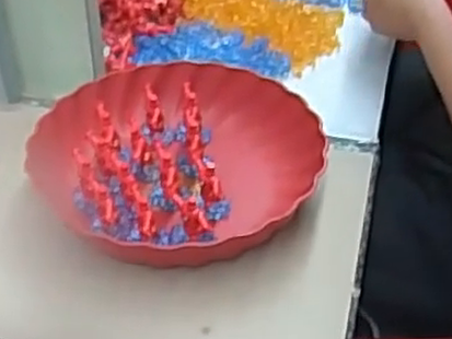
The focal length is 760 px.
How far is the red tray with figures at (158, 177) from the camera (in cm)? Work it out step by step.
Edge pixels: (25, 160), (326, 160)
Actual size ≈ 26.4 cm
Apparent size = 326 - 25 = 301 px
Distance = focal length · actual size / apparent size = 760 · 26.4 / 301 = 66.7 cm
